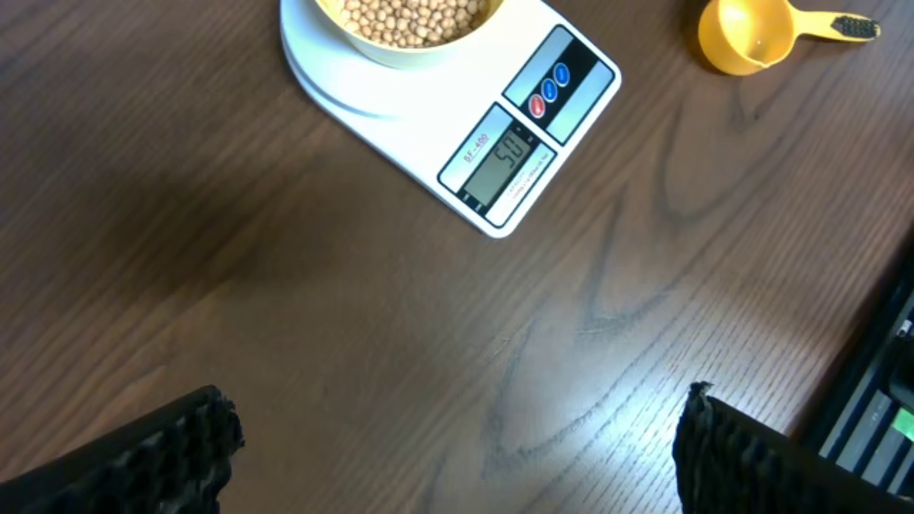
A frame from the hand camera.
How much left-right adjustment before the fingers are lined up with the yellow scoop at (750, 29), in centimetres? Approximately 21.2 centimetres to the right.
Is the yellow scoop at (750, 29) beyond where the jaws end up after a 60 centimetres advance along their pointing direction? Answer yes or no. No
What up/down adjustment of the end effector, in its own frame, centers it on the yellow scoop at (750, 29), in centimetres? Move 7.4 centimetres up.
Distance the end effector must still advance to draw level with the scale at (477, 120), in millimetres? It's 245 millimetres.
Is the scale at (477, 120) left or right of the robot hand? Right, that's it.
